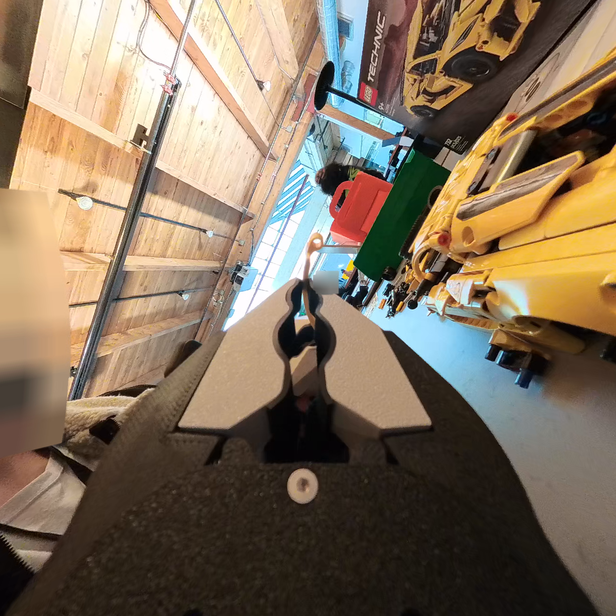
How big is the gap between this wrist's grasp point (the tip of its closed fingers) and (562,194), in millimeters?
110

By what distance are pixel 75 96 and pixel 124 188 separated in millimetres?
883

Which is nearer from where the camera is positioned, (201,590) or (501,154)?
(201,590)

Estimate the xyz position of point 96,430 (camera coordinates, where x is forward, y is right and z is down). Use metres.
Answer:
(0.295, -0.242, 0.139)

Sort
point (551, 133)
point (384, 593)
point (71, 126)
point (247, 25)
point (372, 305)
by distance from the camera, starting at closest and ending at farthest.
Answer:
point (384, 593) < point (551, 133) < point (372, 305) < point (71, 126) < point (247, 25)

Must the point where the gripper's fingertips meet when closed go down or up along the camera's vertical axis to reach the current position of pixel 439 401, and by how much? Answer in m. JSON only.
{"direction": "down", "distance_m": 0.040}

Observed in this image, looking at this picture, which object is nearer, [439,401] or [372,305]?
[439,401]

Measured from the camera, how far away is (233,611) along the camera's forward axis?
0.04 m

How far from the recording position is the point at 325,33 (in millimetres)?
3778

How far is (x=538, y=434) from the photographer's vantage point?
105 millimetres

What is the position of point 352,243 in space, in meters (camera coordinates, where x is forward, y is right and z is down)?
(1.229, 0.213, -0.309)

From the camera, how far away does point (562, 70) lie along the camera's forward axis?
0.21 metres

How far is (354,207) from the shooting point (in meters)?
1.14

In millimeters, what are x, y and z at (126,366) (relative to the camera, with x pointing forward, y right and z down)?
(4181, -2930, 947)

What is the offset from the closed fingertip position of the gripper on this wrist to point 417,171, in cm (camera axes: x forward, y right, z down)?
(41.1, 24.0, -28.3)

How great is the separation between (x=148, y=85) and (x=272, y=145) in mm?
2504

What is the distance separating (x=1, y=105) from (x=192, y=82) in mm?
2479

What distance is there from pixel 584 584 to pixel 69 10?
3.35 metres

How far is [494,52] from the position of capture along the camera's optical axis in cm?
36.1

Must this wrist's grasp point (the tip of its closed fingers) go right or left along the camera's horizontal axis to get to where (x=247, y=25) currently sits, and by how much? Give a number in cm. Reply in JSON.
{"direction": "left", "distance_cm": 79.1}

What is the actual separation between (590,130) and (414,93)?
51.8 cm

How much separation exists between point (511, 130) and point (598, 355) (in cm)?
10.0

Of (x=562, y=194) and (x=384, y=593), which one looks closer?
(x=384, y=593)

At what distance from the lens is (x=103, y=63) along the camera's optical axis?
7.120 feet

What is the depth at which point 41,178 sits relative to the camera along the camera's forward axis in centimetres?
217.4

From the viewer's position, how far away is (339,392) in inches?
2.85

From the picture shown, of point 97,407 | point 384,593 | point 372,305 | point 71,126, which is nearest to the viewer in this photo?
point 384,593
